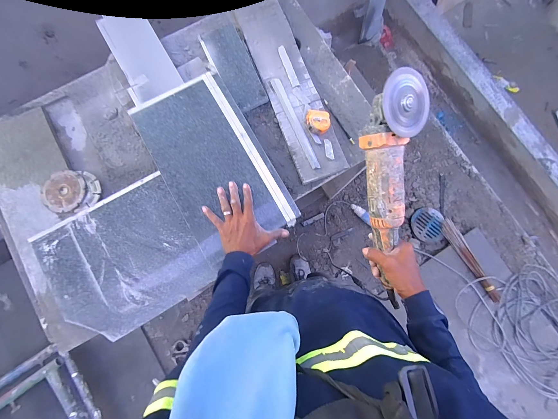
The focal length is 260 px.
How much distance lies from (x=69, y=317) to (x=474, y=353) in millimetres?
1693

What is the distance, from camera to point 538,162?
58.16 inches

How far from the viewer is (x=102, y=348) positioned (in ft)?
3.967

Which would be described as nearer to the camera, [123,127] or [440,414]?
[440,414]

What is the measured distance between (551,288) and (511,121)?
3.098 ft

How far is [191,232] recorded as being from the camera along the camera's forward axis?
602 millimetres

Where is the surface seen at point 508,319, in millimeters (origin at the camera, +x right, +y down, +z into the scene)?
(1168, 562, 1304)

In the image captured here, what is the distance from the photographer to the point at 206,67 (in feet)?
2.193

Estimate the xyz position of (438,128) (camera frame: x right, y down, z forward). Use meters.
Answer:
(0.959, -0.488, 1.539)

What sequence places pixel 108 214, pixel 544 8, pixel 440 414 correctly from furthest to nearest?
pixel 544 8 > pixel 108 214 > pixel 440 414

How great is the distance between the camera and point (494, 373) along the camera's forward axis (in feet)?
4.162

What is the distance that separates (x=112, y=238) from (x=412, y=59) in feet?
6.504

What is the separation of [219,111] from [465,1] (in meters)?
2.140

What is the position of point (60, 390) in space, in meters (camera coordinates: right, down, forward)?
(-0.948, 0.785, 1.109)

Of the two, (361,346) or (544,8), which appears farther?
(544,8)

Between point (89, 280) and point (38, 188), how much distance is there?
0.264 meters

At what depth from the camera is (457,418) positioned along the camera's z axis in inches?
7.50

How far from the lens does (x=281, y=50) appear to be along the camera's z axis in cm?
69.5

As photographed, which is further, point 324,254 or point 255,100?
point 324,254

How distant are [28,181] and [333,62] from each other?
846 mm

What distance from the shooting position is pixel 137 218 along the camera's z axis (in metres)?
0.611

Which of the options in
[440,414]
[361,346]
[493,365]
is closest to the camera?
[440,414]

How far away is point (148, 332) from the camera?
1295 millimetres
